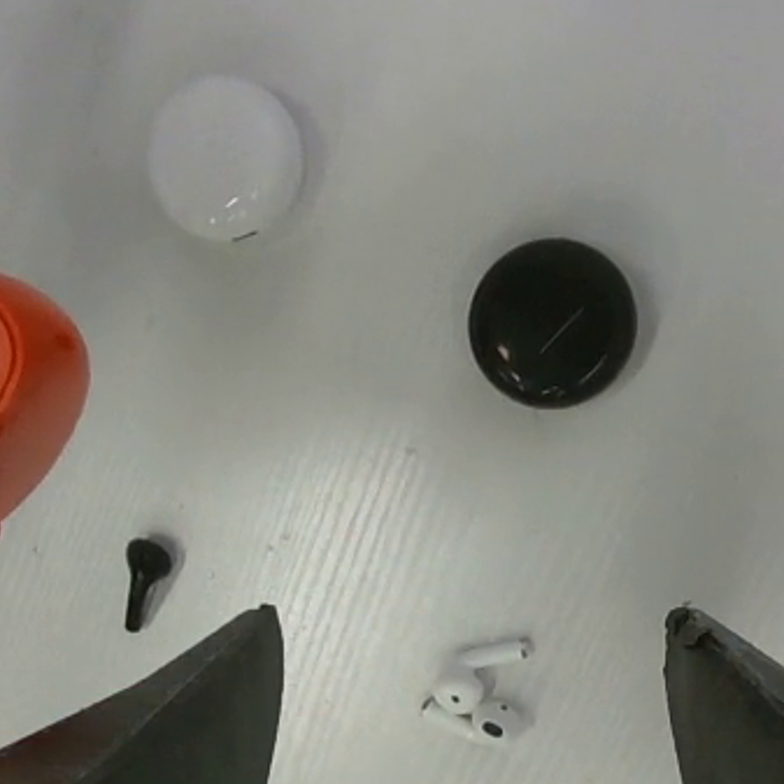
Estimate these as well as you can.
Quick check: is the hand left or right of the white disc at 226,159 in the frame?
Answer:
Right
Going by the photo, to move the white disc at 226,159 to where the black disc at 554,322 is, would you go right or left?
Answer:
Right
With the white disc at 226,159 as the fixed target, is the black disc at 554,322 moved down or up in the image?
Answer:
Up
Would the fingertips stop short of being level with the black disc at 554,322 if the gripper moved 100 millimeters the way it points? Return a boolean.
Answer:
True
